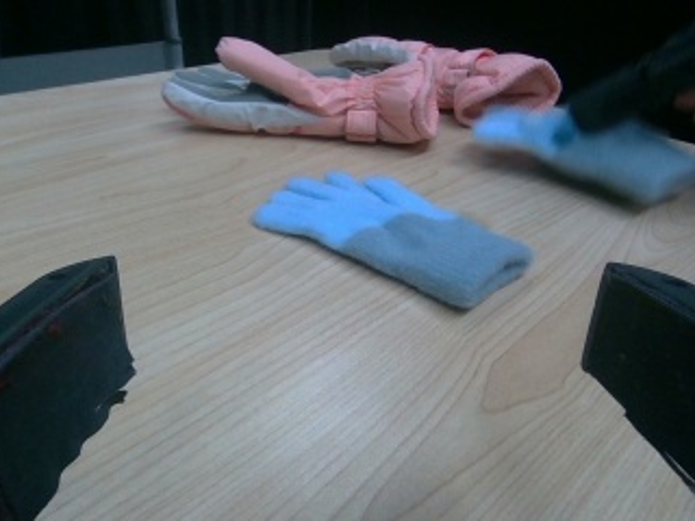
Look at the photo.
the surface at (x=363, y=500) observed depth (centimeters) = 13.2
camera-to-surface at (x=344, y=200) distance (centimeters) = 25.9
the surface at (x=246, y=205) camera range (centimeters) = 26.6
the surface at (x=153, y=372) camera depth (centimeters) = 16.2
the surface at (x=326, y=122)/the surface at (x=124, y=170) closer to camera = surface at (x=124, y=170)
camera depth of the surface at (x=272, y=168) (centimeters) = 31.1
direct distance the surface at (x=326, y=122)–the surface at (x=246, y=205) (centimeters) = 11.0
